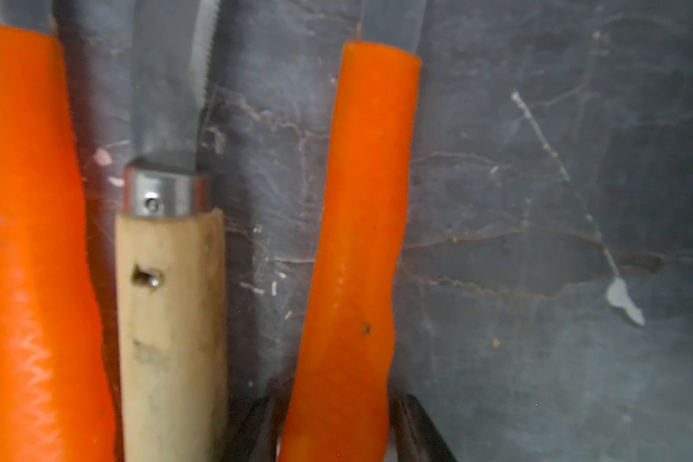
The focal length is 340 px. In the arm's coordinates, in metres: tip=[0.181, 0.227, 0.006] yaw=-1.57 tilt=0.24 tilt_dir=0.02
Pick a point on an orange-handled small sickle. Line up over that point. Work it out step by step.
Orange-handled small sickle: pixel (335, 431)
Spot straight below the gripper: (341, 415)
Error right in the image ≈ -0.002 m
Error up in the image ≈ 0.009 m (measured in the arm's xy plane; from this camera angle, the point appears below the landing spot)
Image right, in the arm's axes = (cos(yaw), sin(yaw)) = (cos(-1.57), sin(-1.57)) = (0.001, -1.000)
Image up, in the arm's axes = (-sin(yaw), cos(yaw)) = (1.000, 0.001)
Move = error right × image right + error up × image up = -0.002 × (0.001, -1.000) + 0.009 × (1.000, 0.001) = (0.009, 0.002) m
New position = tip + move = (0.181, 0.227) + (0.009, 0.002) = (0.190, 0.229) m
Distance to move = √(0.009² + 0.002²) = 0.009 m
Lined up to begin with (within 0.02 m)? 0.009 < 0.02, so yes
